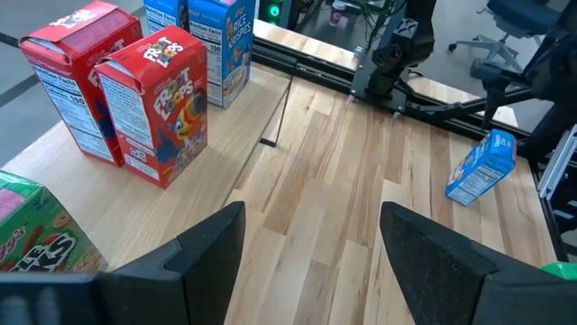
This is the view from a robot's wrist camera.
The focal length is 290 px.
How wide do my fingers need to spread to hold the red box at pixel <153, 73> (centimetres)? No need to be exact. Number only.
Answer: 8
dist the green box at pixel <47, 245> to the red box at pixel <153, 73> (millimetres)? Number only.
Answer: 119
